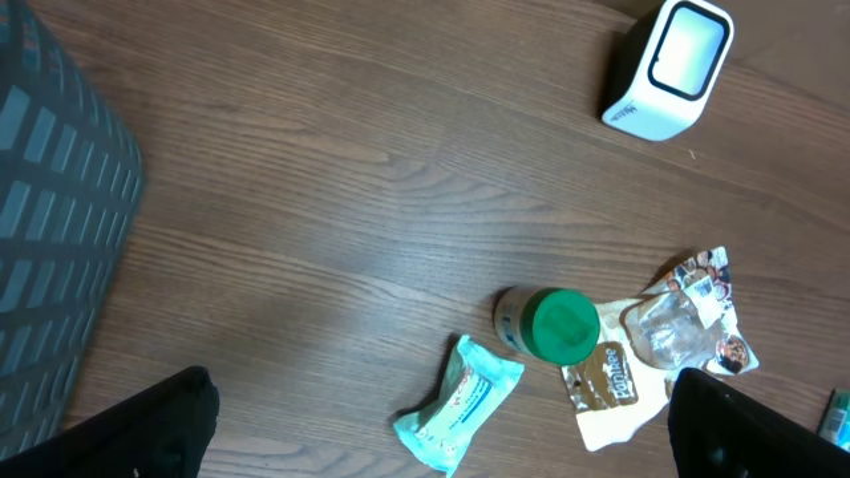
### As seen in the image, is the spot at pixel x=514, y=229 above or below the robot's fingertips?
above

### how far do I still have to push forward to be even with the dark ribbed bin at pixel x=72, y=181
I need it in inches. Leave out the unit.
6.7

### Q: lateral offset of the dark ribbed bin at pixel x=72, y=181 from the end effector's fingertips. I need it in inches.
left 8.2

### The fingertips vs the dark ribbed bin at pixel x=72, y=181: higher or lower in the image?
lower

